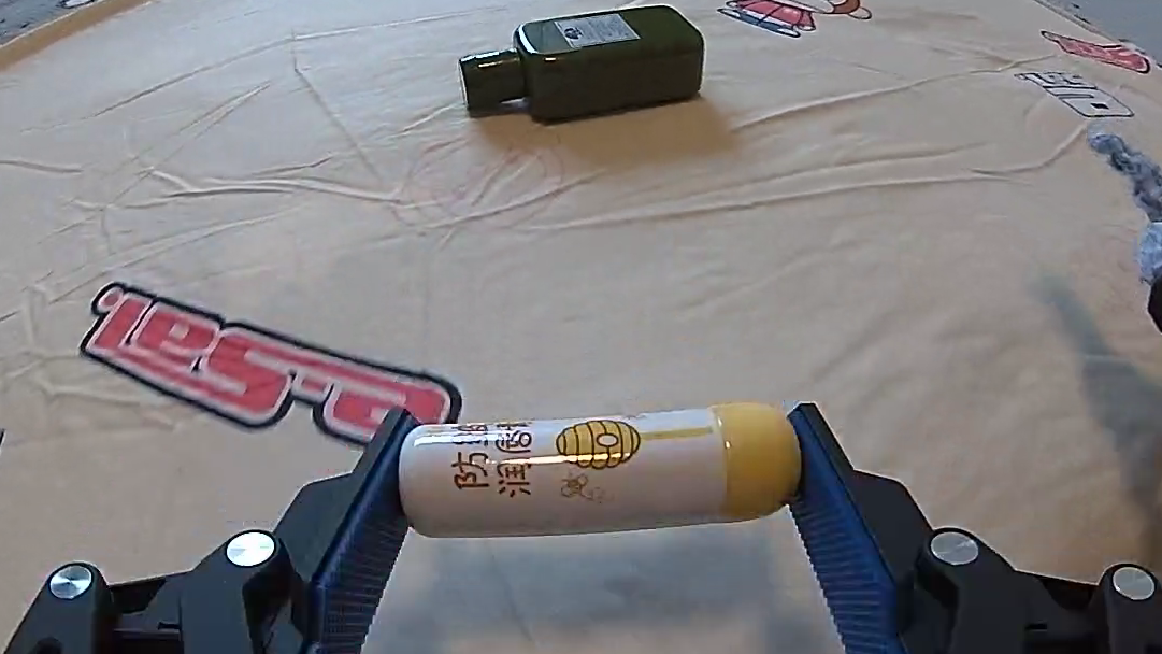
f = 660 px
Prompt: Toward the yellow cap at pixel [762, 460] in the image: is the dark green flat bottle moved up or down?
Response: Down

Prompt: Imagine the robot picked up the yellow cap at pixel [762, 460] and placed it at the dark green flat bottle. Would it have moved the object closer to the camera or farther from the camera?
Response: Farther

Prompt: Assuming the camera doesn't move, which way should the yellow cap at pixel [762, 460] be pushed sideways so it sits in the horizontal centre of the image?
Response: Left

